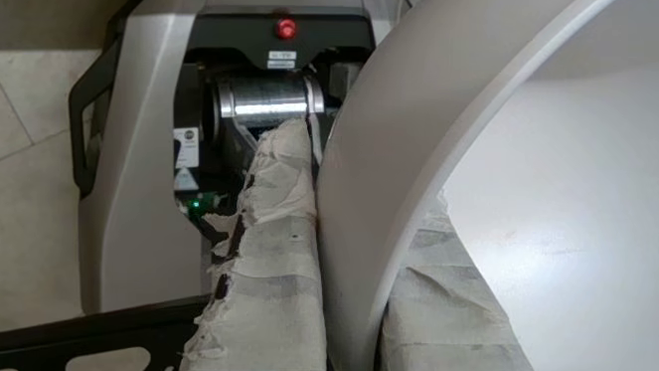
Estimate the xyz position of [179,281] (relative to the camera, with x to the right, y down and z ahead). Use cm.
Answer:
(-22.6, 14.4, 95.3)

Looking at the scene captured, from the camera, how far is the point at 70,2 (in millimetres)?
996

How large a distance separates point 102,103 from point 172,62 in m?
0.11

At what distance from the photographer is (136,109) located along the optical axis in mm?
853

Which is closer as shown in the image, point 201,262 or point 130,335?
point 130,335

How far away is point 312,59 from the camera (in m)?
0.93

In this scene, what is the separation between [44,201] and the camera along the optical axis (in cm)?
108.3

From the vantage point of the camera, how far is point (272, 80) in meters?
0.94

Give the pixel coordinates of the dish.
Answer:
[636, 147]

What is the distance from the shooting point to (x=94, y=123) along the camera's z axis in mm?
868

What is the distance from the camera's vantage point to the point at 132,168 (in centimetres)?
87.1

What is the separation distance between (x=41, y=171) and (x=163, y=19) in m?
0.41

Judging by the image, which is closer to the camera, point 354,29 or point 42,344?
point 42,344

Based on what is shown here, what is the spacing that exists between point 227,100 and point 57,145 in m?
0.34

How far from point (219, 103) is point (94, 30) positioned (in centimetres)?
27.2

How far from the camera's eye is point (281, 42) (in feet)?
2.94

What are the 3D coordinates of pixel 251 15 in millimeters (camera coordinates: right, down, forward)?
(-107, -231, 874)
